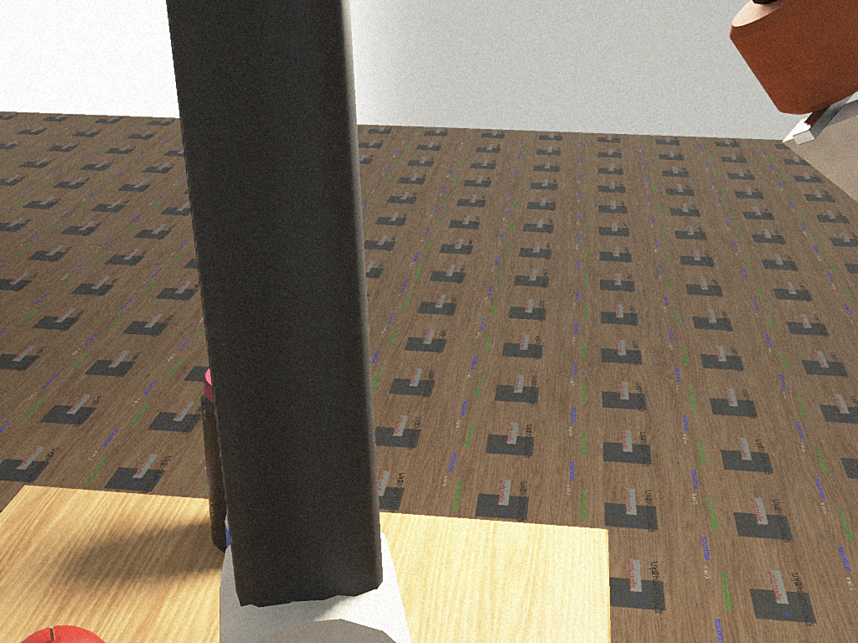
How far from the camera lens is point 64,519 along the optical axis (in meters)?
1.001

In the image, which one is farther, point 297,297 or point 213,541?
point 213,541

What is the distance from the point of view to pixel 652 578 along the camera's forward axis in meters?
2.102

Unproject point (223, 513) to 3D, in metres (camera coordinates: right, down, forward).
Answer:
(-0.165, 0.154, 0.930)

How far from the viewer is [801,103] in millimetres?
565

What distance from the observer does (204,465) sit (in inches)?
97.02

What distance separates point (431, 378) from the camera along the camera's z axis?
2.867 metres

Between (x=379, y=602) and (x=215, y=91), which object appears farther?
(x=379, y=602)

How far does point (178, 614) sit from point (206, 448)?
129 millimetres

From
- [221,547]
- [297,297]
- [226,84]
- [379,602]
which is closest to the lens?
[226,84]

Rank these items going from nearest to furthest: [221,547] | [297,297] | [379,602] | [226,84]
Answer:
1. [226,84]
2. [297,297]
3. [379,602]
4. [221,547]

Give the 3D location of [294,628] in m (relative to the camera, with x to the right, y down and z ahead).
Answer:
(-0.066, 0.152, 0.572)

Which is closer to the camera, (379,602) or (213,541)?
(379,602)

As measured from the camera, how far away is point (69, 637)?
2.462 feet

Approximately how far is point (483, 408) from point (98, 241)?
1685 millimetres

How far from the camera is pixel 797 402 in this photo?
275.8 centimetres

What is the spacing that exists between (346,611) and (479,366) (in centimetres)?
235.6

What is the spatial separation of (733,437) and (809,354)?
545 mm

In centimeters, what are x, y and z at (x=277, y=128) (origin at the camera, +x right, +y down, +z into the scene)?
(-6.4, -8.2, 49.2)

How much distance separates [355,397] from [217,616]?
1.275 ft

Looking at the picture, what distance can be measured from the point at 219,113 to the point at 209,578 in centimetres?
53.0

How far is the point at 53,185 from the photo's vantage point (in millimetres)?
4387

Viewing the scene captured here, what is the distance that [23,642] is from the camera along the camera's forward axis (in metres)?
0.752
